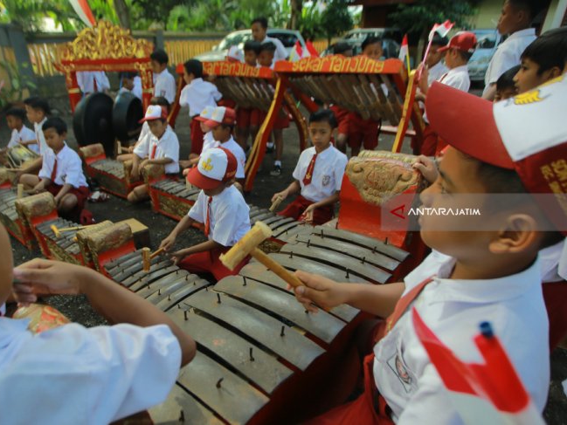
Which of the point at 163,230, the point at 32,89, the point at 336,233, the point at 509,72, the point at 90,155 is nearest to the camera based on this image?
the point at 336,233

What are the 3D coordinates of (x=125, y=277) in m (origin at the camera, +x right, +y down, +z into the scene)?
(-1.09, 0.45, 2.41)

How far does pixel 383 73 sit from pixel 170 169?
282 cm

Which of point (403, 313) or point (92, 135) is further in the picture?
point (92, 135)

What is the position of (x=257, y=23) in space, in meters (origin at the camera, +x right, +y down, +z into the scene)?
(-0.48, -3.44, 6.48)

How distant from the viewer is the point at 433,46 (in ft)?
16.6

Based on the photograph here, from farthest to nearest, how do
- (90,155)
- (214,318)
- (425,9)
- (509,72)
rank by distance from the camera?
(425,9), (90,155), (509,72), (214,318)

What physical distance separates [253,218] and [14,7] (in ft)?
49.2

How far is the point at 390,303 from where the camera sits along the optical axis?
1.56m

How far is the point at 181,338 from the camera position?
107 cm

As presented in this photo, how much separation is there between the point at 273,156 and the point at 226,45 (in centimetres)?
757

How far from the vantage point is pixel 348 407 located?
1406mm

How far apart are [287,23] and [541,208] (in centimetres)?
1954

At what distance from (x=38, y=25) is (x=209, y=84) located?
10.9 m

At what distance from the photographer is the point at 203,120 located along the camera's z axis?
442cm

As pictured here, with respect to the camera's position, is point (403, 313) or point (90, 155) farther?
point (90, 155)

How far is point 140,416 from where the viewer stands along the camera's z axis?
1078mm

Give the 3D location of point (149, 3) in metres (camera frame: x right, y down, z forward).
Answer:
(-6.02, -9.43, 15.87)

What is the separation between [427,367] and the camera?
2.90ft

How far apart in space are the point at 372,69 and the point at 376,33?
11.4 m

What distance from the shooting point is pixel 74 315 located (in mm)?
2692

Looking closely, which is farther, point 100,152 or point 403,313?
point 100,152

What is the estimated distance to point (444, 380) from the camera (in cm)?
73
